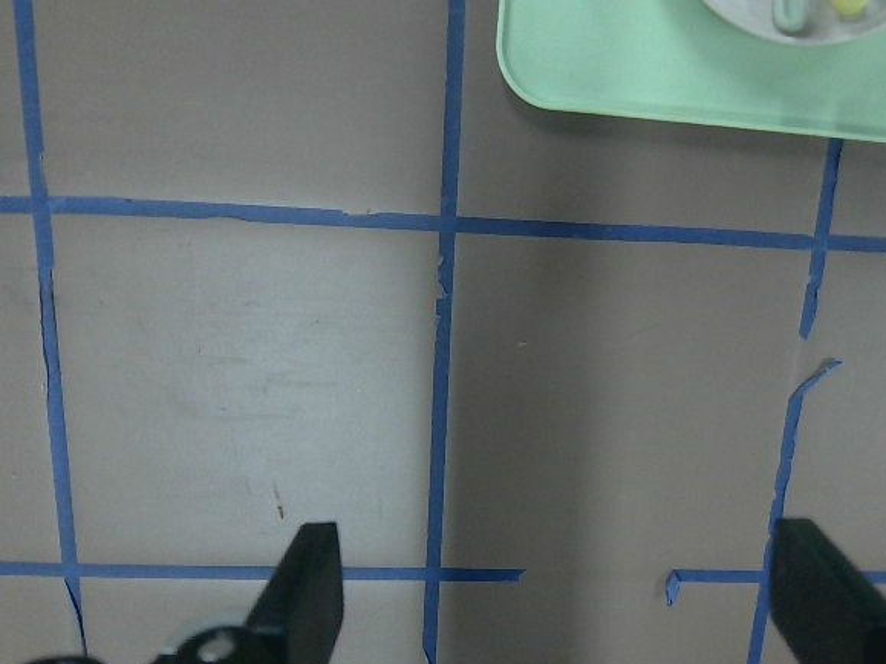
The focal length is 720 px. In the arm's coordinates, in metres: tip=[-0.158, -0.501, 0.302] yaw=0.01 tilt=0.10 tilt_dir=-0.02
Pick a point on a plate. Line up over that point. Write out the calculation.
Plate: at (828, 29)
Going straight down, the gripper lands at: (485, 327)
Error right in the picture ~ 0.205 m
Error up in the picture ~ 0.173 m
Picture right, in the arm's axes = (cos(yaw), sin(yaw)) = (cos(0.01), sin(0.01)) = (1.000, 0.010)
Picture up, in the arm's axes = (-sin(yaw), cos(yaw)) = (-0.010, 1.000)
Move = error right * picture right + error up * picture up = 0.205 * (1.000, 0.010) + 0.173 * (-0.010, 1.000) = (0.203, 0.175) m
Goal = tip + move = (-0.158, -0.501) + (0.203, 0.175) = (0.045, -0.326) m
Distance to move = sqrt(0.203**2 + 0.175**2) = 0.268 m
Lined up before moving (within 0.02 m)? 0.268 >= 0.02, so no
